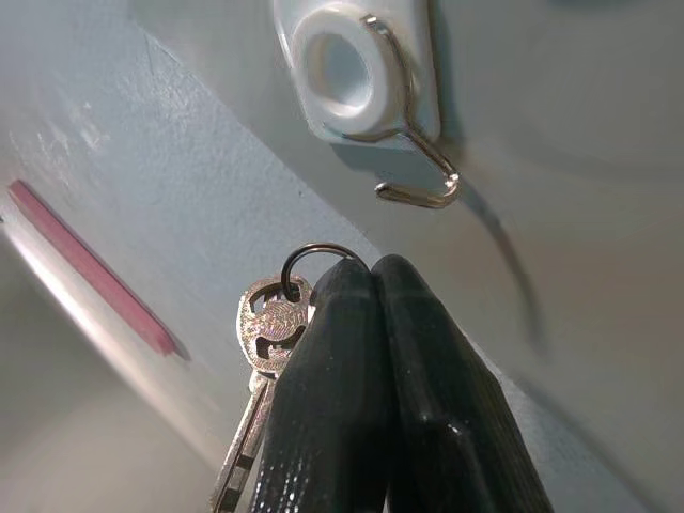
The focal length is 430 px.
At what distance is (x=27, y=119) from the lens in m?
0.350

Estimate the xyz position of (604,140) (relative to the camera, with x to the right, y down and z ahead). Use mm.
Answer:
(48, -20, 79)

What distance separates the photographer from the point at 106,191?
0.326 meters

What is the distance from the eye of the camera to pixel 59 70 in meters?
0.246

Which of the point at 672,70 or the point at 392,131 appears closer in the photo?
the point at 672,70

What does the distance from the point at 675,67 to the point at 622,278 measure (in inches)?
1.78

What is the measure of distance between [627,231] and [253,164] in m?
0.129

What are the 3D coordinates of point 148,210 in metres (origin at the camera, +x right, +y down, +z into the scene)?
(-0.129, -0.028, 0.287)

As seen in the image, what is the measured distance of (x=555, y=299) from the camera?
109 millimetres

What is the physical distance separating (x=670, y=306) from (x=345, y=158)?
0.290 feet

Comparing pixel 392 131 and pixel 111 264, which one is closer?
pixel 392 131

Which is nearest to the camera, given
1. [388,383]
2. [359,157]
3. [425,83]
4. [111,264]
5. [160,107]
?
[388,383]

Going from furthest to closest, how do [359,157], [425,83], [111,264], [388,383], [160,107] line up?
[111,264], [160,107], [359,157], [425,83], [388,383]

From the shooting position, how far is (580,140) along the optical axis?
82mm

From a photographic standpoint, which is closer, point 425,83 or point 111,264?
point 425,83

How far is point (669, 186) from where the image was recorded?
77 mm

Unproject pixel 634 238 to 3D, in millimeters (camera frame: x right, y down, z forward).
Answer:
(59, -3, 87)

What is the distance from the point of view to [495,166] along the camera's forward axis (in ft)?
0.321

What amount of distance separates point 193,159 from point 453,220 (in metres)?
0.137

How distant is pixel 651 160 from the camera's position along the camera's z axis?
7.6 centimetres

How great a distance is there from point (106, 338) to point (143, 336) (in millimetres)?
464

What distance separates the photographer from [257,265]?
0.745 ft

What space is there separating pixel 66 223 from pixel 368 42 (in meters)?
0.527
